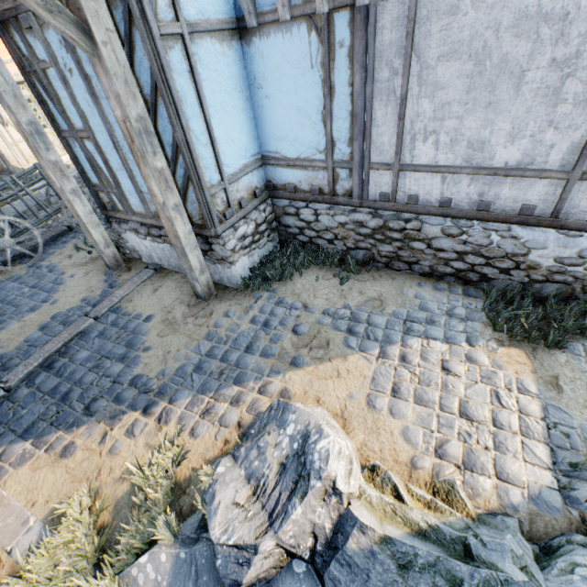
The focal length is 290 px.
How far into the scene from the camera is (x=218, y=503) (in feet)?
7.75

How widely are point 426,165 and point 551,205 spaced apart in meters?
1.58

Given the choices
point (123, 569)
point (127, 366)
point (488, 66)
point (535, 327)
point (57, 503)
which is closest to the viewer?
point (123, 569)

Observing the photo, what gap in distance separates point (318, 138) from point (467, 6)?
2.12 m

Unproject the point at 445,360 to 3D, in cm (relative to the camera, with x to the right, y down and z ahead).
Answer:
(187, 83, 362)

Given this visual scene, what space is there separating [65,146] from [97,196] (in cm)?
91

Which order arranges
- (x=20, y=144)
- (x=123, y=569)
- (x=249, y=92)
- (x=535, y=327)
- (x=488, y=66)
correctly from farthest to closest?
(x=20, y=144)
(x=249, y=92)
(x=535, y=327)
(x=488, y=66)
(x=123, y=569)

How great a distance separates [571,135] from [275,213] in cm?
410

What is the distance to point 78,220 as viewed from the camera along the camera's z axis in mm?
5520

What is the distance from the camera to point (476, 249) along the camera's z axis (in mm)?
4176

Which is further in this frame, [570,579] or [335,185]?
[335,185]

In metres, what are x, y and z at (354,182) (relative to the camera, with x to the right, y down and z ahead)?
(0.96, -1.74, 4.61)

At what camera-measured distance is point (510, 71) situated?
10.1 ft

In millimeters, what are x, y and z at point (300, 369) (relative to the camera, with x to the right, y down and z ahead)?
(89, 975, 3781)

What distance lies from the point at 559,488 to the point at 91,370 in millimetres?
5485

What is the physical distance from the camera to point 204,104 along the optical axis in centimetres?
387

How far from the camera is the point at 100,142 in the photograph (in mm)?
4625

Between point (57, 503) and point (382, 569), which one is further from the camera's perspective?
point (57, 503)

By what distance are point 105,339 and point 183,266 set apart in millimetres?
1684

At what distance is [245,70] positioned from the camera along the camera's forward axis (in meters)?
4.39

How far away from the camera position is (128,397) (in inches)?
149

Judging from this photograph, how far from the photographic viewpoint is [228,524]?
7.23 feet
